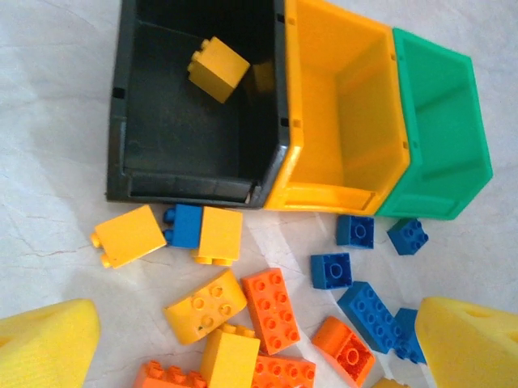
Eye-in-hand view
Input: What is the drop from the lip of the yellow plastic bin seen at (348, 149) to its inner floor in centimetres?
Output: 7.6cm
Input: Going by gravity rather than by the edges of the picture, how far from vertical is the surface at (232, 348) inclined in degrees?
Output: 89 degrees
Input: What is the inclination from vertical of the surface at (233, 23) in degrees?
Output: 1 degree
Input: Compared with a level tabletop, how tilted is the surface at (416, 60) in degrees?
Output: 86 degrees
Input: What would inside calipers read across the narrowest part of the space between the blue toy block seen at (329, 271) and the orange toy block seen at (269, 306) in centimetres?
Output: 3.4cm
